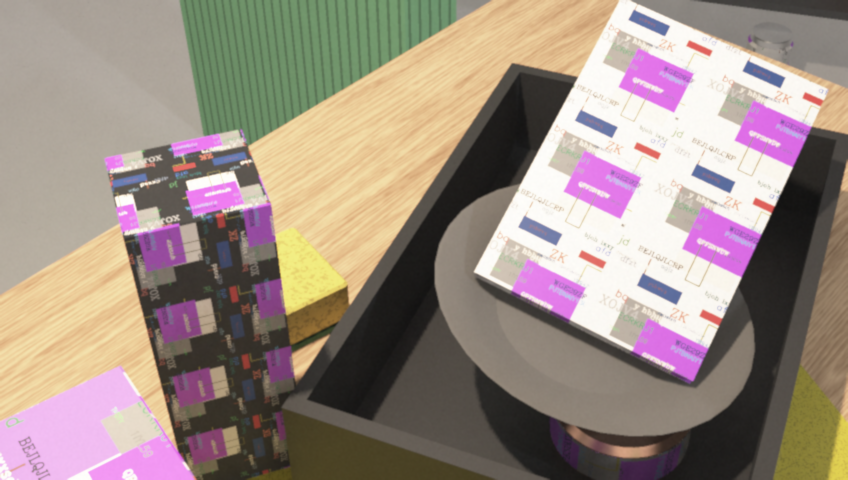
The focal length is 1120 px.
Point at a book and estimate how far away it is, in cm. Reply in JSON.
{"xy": [653, 188], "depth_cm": 69.6}
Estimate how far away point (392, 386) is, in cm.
72.8
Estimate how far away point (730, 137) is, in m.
0.705
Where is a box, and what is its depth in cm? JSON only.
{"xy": [210, 299], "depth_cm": 57.6}
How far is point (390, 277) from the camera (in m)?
0.708
